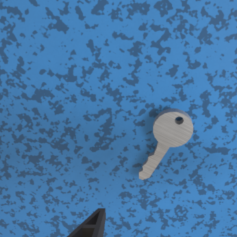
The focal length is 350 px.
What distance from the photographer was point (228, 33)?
139 millimetres

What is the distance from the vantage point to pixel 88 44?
148 mm

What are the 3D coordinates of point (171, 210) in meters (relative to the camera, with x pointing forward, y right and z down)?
(0.183, 0.028, 0.048)

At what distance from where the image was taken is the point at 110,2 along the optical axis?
139 millimetres

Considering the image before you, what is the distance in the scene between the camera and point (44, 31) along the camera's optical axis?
0.483 ft

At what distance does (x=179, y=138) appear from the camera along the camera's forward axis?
159 millimetres

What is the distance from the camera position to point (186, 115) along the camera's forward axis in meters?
0.15

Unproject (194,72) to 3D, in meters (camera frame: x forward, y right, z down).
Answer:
(0.148, 0.032, -0.020)

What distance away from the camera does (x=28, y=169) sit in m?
0.18

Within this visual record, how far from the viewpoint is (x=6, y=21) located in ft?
0.48

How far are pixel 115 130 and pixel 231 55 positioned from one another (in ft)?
0.20

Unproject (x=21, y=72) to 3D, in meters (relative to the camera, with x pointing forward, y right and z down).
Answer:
(0.157, -0.042, -0.020)

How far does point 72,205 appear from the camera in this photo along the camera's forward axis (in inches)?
7.39
